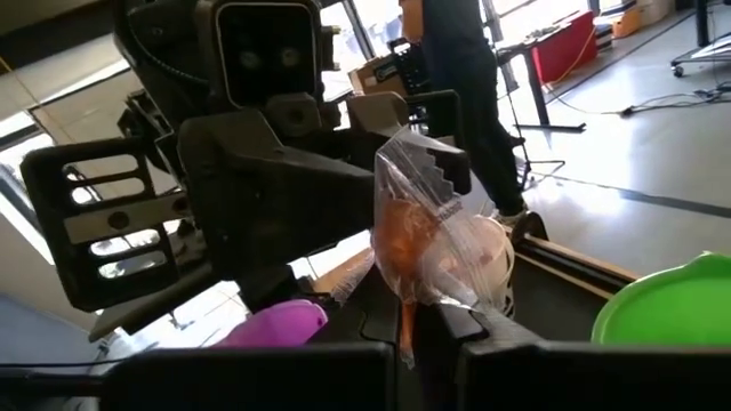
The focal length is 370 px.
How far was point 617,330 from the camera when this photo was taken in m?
0.27

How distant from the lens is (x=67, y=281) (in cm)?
12.5

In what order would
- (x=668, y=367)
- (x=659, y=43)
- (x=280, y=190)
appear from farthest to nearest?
(x=659, y=43)
(x=280, y=190)
(x=668, y=367)

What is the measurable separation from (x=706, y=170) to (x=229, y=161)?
2.49m

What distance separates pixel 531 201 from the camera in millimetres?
2315

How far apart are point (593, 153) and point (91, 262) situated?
2851mm

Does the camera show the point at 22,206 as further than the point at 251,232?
Yes

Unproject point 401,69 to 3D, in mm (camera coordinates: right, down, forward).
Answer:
(165, -795, 2154)

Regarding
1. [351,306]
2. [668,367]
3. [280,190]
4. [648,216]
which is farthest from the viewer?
[648,216]

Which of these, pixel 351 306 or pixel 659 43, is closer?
pixel 351 306

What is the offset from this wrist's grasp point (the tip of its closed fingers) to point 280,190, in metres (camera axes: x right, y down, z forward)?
(-0.040, -0.024, 0.009)

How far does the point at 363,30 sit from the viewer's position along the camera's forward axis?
334.9 centimetres

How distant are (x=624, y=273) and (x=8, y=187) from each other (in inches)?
147.65

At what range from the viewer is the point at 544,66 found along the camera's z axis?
3661 mm

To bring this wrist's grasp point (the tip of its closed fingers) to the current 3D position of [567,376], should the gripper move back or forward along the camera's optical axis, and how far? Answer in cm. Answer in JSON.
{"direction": "back", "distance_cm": 7.4}

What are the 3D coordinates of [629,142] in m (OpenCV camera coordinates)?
(1.678, -0.417, 2.405)

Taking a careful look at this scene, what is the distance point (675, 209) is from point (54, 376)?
7.425 ft

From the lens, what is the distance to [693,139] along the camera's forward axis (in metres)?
2.15

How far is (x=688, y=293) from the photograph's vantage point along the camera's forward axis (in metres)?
0.28

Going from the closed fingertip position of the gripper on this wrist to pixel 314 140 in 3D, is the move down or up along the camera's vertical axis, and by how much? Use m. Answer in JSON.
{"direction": "up", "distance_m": 0.048}

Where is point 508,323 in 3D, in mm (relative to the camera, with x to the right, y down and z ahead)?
(24, 21, 66)

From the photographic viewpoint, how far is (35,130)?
2702mm

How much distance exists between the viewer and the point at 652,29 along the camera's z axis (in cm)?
408.4

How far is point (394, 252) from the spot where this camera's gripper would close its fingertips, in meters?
0.02

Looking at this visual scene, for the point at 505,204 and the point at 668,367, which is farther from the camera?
the point at 505,204

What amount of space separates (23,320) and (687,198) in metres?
4.05

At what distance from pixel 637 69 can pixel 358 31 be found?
2585 mm
